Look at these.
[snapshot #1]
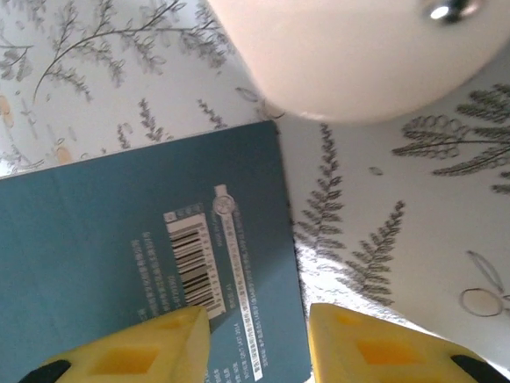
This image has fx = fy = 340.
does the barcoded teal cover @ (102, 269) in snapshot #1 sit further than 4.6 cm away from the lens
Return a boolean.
true

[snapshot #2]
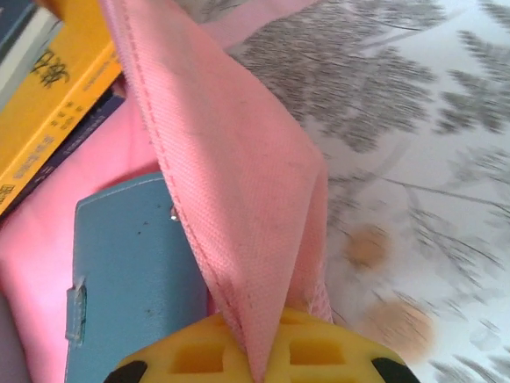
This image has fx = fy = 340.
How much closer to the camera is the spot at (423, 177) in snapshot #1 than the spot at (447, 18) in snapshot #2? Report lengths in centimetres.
8.9 cm

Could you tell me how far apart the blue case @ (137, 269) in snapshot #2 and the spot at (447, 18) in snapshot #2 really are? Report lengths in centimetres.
approximately 19.3 cm

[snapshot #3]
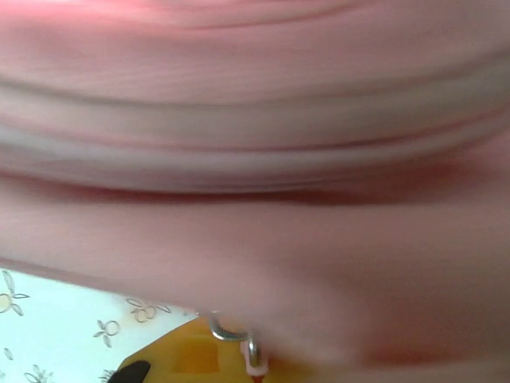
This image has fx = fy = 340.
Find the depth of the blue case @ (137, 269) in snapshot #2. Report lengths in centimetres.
approximately 15.0 cm

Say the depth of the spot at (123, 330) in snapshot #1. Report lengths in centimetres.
approximately 7.6 cm

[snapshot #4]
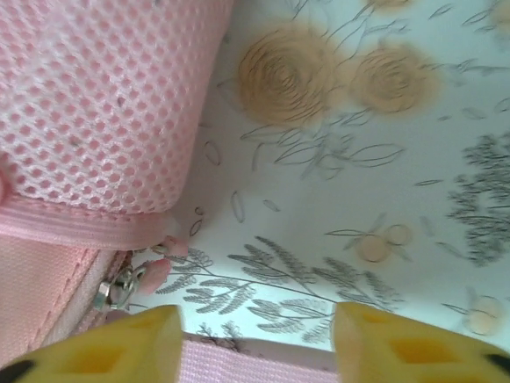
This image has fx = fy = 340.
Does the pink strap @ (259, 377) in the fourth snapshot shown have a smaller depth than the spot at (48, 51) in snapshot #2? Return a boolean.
true

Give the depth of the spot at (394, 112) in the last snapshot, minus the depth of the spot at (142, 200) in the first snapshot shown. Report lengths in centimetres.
5.8 cm

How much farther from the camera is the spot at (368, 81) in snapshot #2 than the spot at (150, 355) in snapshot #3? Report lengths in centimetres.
11.4 cm

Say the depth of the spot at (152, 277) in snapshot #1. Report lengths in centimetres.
approximately 8.2 cm

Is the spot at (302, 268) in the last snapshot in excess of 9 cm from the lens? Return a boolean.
true

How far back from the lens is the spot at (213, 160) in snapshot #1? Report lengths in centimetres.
approximately 8.7 cm

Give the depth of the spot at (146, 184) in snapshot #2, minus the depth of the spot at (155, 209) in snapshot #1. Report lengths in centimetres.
7.8 cm

